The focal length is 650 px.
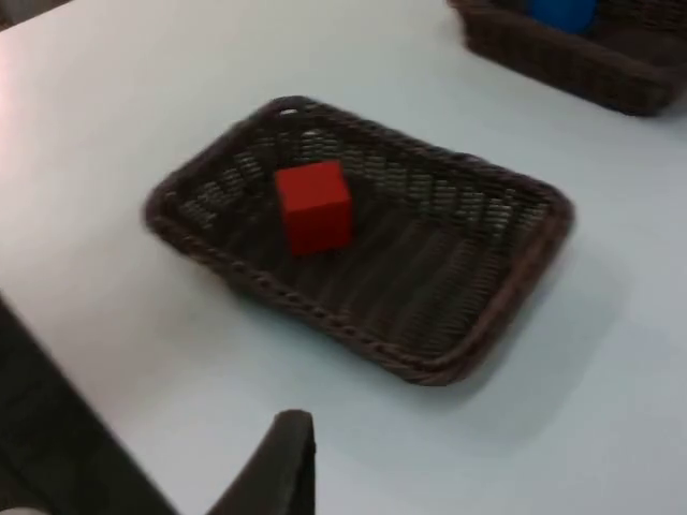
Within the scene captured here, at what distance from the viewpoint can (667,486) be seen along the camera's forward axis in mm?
389

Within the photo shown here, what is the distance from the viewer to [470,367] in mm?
393

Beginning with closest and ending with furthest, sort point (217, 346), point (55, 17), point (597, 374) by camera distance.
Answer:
point (597, 374) < point (217, 346) < point (55, 17)

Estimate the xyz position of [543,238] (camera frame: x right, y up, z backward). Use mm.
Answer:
(137, 25, -447)

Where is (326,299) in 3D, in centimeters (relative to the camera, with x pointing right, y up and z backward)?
(-1.1, -1.8, -49.3)

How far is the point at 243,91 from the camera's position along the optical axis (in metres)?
0.711

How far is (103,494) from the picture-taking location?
1.114 meters

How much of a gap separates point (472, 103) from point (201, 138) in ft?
0.904

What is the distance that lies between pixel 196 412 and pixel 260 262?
13.4 centimetres

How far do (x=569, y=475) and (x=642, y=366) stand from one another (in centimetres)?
10.1

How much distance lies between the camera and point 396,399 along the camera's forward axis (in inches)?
17.41

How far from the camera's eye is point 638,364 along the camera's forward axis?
447 mm

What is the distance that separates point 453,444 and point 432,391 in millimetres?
41

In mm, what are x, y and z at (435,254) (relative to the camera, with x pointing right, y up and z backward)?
(74, 17, -516)

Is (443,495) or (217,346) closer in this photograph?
(443,495)

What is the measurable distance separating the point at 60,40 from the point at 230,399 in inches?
23.27

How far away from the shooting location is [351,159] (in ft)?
1.858

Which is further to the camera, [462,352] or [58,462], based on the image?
[58,462]

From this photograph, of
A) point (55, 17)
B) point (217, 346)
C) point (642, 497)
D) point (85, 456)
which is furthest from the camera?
point (85, 456)

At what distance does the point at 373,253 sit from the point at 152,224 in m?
0.171

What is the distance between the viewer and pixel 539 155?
1.972 feet

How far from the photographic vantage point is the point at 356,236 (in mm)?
536
